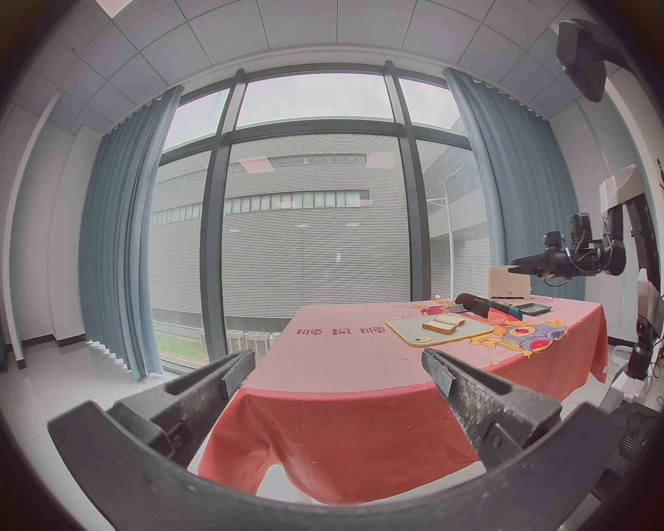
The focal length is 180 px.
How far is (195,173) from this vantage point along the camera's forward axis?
112.2 cm

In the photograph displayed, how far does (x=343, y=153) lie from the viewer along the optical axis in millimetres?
1184

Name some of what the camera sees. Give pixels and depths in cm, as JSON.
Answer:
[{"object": "table", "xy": [360, 345], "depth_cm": 36.9}]

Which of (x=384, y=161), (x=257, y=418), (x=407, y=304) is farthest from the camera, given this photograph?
(x=384, y=161)

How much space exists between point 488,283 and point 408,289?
0.540m

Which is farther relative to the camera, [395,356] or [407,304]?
[407,304]

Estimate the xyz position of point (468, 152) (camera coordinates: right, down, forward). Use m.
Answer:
(1.156, -0.949, 1.154)

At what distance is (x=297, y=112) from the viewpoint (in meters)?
1.175

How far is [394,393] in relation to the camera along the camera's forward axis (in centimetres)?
20.3

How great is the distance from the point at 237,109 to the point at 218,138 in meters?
0.416

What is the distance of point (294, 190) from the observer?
1.183 metres

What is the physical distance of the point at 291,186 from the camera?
1183 mm

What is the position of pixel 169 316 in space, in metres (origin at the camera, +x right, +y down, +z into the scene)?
(-1.317, 0.420, 1.137)

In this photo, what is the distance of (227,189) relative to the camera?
3.882ft

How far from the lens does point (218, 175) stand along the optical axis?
3.575 ft

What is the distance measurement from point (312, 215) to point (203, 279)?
2.781 ft

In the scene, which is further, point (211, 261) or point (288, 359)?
point (211, 261)

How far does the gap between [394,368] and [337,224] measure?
1.023 metres
